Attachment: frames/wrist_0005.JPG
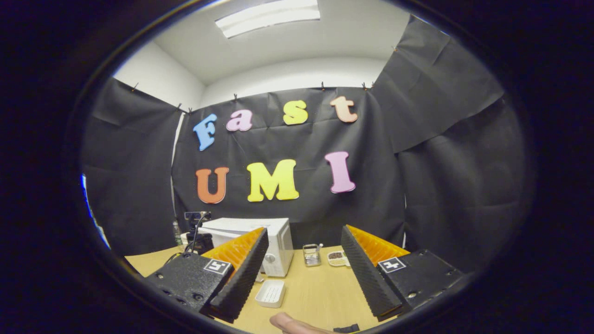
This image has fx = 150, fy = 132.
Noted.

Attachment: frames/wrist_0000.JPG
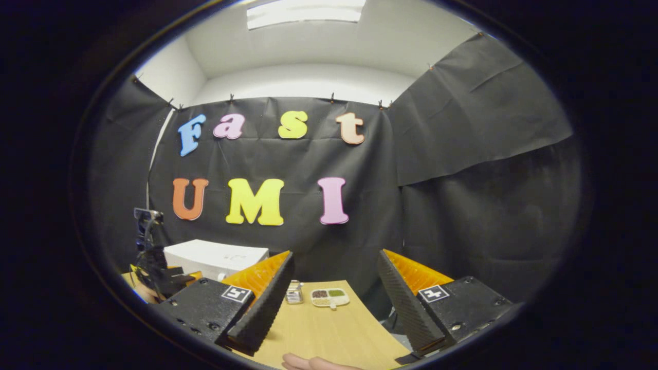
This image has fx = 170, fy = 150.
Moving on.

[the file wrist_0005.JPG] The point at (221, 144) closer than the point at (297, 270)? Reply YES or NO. NO
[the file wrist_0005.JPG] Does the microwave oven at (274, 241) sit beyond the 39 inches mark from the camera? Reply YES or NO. NO
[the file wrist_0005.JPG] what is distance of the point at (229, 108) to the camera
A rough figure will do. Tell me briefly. About 44 inches.
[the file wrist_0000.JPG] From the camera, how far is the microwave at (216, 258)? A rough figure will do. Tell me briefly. It's about 18 inches away.
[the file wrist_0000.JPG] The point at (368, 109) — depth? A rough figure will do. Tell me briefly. Estimated at 44 inches.
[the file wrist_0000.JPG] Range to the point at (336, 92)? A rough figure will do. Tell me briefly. Around 48 inches.
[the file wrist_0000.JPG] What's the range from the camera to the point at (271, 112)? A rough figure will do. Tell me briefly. Looks like 41 inches.
